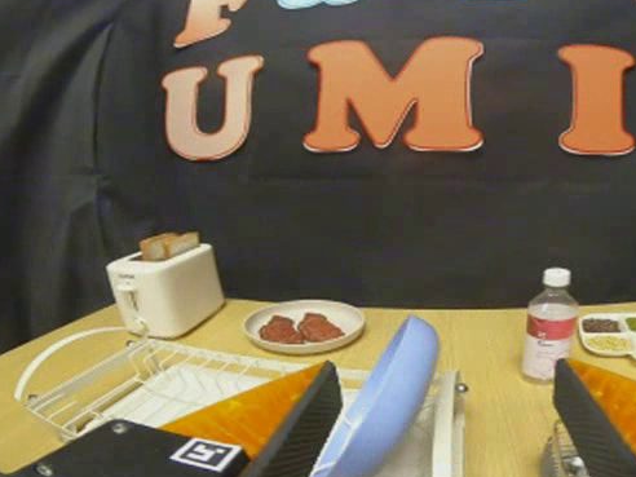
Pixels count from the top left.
Q1. At what distance from the camera does the bottle at <551, 325> appear, in cm?
A1. 41.3 centimetres

Q2. At what distance from the camera does the toaster at <167, 288> appear, in cm?
A2. 67.0 centimetres

Q3. At what distance from the camera does the spot at <416, 53> appear, in cm?
A3. 72.4 centimetres

